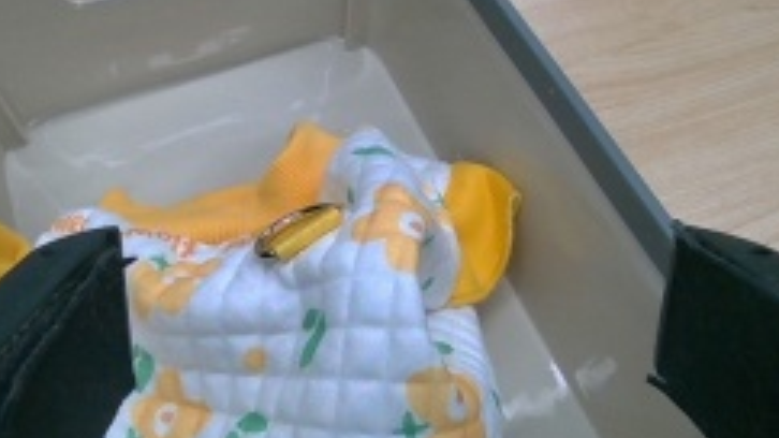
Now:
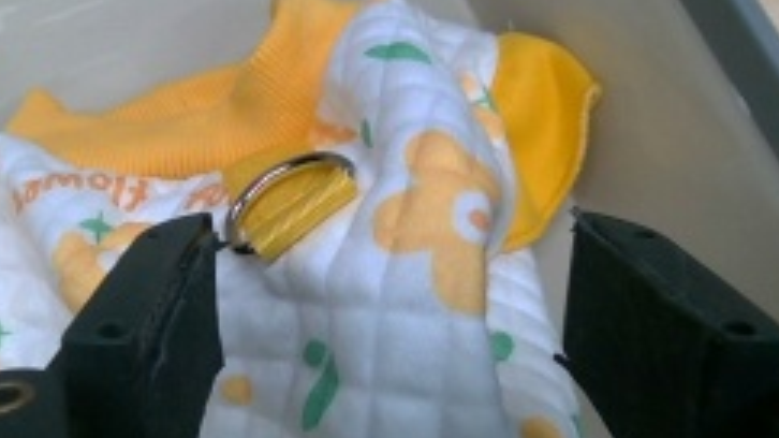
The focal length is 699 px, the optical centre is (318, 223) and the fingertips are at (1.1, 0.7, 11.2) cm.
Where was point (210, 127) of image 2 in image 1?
[241, 212]
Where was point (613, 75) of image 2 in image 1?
[534, 194]
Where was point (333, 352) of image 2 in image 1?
[323, 312]
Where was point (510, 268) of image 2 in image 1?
[457, 317]
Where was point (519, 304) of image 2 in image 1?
[461, 334]
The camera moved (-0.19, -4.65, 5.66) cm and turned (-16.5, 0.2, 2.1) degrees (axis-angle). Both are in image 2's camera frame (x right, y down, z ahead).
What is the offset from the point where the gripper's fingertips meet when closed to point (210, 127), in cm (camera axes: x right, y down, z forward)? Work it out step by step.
In image 1: (241, 212)
Lens distortion: small
With the camera's turn undone = (241, 212) rotated by (16.5, -0.2, -2.1) degrees = (231, 7)
Disparity in y = 7 - 127 = -120 px
Pixels from centre = 7 - 223 = -216 px
Depth = (focal length · move down - pixels from centre · move ahead) / disparity = (699 · (-4.65) - (-216) · 5.66) / (-120) = (-3250.35 - (-1222.56)) / (-120) = -2027.79 / (-120) = 16.9 cm
Right of the camera = (x - centre x) · depth / focal length = (210 - 318) · 16.9 / 699 = -2.6 cm
Down from the camera = (y - centre y) · depth / focal length = (127 - 223) · 16.9 / 699 = -2.3 cm
Offset = (right, down, depth) - fingertips = (-2.6, -2.3, 16.9) - (1.1, 0.7, 11.2) = (-3.7, -3.0, 5.7) cm
Between the fingers? no
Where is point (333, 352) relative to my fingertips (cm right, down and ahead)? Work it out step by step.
In image 1: (323, 312)
Lens distortion: small
With the camera's turn undone = (323, 312) rotated by (16.5, -0.2, -2.1) degrees = (320, 109)
Disparity in y = 109 - 352 = -243 px
Pixels from centre = 109 - 223 = -114 px
Depth = (focal length · move down - pixels from centre · move ahead) / disparity = (699 · (-4.65) - (-114) · 5.66) / (-243) = (-3250.35 - (-645.24)) / (-243) = -2605.11 / (-243) = 10.7 cm
Right of the camera = (x - centre x) · depth / focal length = (333 - 318) · 10.7 / 699 = 0.2 cm
Down from the camera = (y - centre y) · depth / focal length = (352 - 223) · 10.7 / 699 = 2.0 cm
Offset = (right, down, depth) - fingertips = (0.2, 2.0, 10.7) - (1.1, 0.7, 11.2) = (-0.9, 1.3, -0.5) cm
Between the fingers? maybe
